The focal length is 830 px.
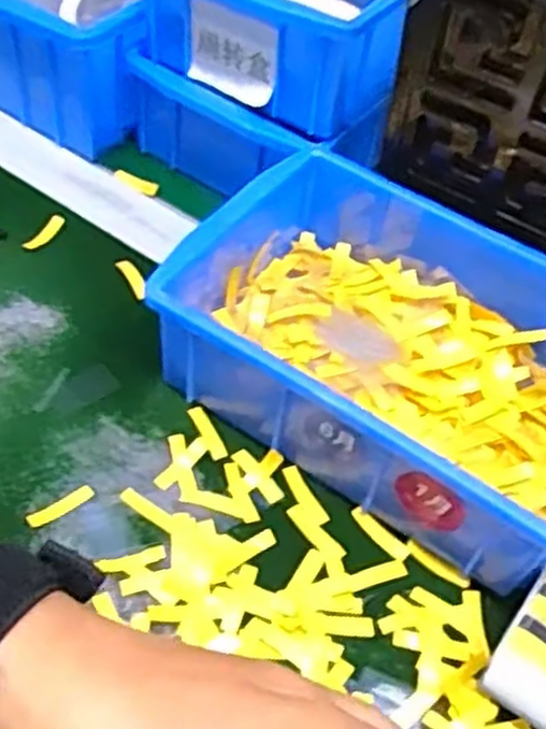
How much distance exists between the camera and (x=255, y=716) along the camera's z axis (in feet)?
0.69

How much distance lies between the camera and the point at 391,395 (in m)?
0.37

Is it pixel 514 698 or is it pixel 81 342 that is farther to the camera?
pixel 81 342

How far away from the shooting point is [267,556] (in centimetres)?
33.6

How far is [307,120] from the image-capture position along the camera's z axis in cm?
42.1

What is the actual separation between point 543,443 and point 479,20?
0.17m

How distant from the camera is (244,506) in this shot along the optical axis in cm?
35.1

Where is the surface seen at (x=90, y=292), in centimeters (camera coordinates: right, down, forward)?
(-9.6, -3.7, 42.9)

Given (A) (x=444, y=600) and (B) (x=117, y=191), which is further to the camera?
(B) (x=117, y=191)

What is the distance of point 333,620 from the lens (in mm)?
321

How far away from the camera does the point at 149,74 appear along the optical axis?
0.46 m

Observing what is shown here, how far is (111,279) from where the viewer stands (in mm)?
435

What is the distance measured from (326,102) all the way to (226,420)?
16.3 cm

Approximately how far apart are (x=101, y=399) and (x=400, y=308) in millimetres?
147

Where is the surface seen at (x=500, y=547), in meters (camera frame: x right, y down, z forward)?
(0.091, 0.074, 0.336)

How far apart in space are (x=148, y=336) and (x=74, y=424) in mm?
67

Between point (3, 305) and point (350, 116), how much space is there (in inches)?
7.80

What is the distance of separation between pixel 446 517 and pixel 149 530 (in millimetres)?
119

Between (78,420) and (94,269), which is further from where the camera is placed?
(94,269)

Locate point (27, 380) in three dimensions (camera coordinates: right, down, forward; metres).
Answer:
(-0.116, 0.008, 0.380)

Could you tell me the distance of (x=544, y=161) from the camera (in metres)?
0.37

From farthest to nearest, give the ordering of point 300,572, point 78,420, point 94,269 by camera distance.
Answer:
point 94,269 > point 78,420 > point 300,572

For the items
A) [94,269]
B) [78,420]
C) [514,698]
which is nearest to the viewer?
[514,698]
